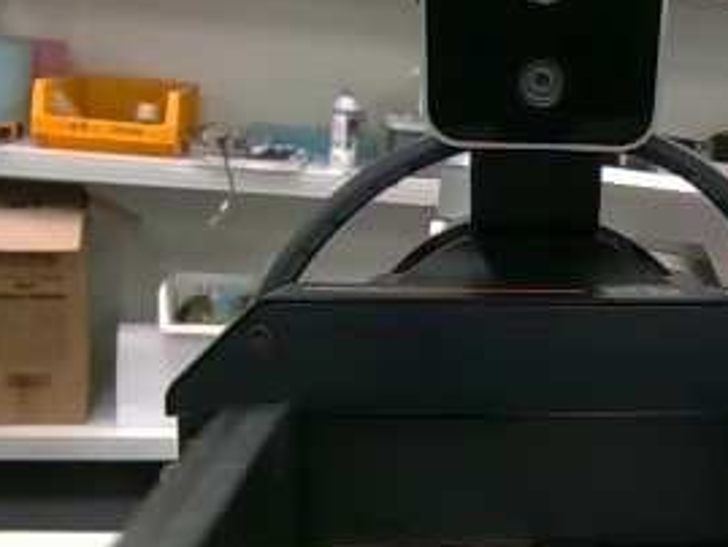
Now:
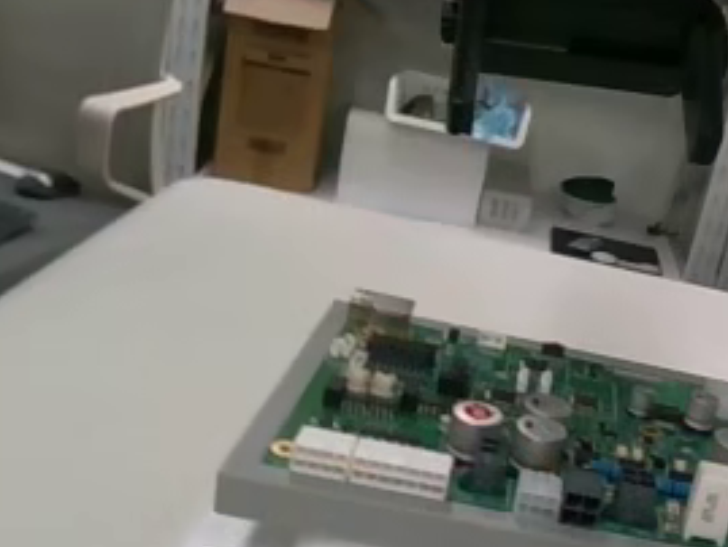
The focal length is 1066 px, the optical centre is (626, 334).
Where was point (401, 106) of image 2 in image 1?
[175, 314]
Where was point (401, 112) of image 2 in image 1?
[176, 320]
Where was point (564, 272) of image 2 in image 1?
out of view
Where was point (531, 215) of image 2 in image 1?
hidden
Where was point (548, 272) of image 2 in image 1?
out of view
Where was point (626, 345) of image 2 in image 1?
out of view
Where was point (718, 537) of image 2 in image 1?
out of view
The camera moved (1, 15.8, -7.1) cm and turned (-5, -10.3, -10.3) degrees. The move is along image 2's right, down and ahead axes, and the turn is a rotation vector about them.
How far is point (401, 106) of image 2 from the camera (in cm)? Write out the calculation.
Match in image 1: (175, 314)
Lens distortion: small
Without the rotation = (175, 314) rotated by (5, 10.3, 10.3) degrees = (402, 164)
Disparity in y = 164 − 106 = 58 px
Pixels from centre = 164 − 334 = -170 px
Depth = (focal length × move down − pixels from centre × move ahead) / disparity = (1066 × 15.8 − (-170) × (-7.1)) / 58 = (16842.8 − 1207) / 58 = 15635.8 / 58 = 269.6 cm
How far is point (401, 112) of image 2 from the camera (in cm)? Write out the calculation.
Match in image 1: (176, 320)
Lens distortion: small
Without the rotation = (176, 320) rotated by (5, 10.3, 10.3) degrees = (402, 170)
Disparity in y = 170 − 112 = 58 px
Pixels from centre = 170 − 334 = -164 px
Depth = (focal length × move down − pixels from centre × move ahead) / disparity = (1066 × 15.8 − (-164) × (-7.1)) / 58 = (16842.8 − 1164.4) / 58 = 15678.4 / 58 = 270.3 cm
